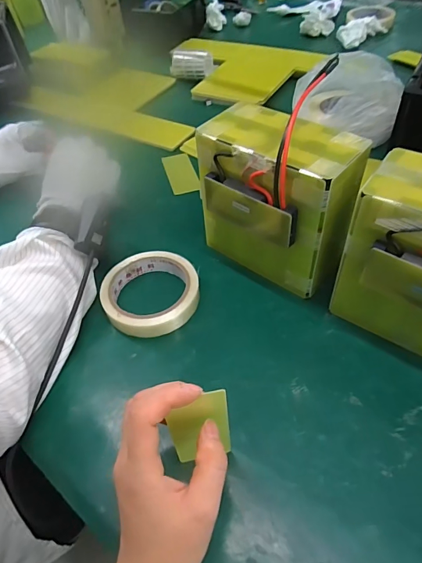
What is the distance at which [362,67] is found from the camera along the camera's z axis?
0.598 metres

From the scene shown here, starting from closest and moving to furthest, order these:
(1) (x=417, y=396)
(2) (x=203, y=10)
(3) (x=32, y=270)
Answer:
(1) (x=417, y=396), (3) (x=32, y=270), (2) (x=203, y=10)

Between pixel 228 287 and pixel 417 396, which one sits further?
pixel 228 287

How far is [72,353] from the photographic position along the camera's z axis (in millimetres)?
370

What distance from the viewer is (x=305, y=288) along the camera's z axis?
0.387 m

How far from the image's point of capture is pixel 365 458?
294 mm

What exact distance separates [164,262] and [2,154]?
0.292 metres

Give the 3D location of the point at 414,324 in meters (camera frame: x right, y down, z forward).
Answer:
(0.170, 0.036, 0.323)

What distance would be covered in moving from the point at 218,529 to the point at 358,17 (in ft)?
3.238

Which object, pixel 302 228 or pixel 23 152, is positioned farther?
pixel 23 152

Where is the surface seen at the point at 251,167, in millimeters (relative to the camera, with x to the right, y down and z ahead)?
(35, -96, 327)

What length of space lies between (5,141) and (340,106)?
46.0 cm

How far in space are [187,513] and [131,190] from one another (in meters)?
0.419

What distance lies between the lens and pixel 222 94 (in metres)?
0.700

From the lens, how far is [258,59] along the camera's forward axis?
0.758 meters

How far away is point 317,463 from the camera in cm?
29.2

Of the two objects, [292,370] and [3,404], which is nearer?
[3,404]

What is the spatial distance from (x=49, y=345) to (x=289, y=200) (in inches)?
9.59

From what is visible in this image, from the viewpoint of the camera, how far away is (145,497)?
0.212m

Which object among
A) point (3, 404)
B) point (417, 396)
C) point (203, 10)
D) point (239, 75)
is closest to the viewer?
point (3, 404)

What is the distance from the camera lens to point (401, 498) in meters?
0.275

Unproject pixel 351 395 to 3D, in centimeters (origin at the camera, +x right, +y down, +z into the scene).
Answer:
(11.8, 9.6, 32.5)

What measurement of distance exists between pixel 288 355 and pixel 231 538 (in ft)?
0.507
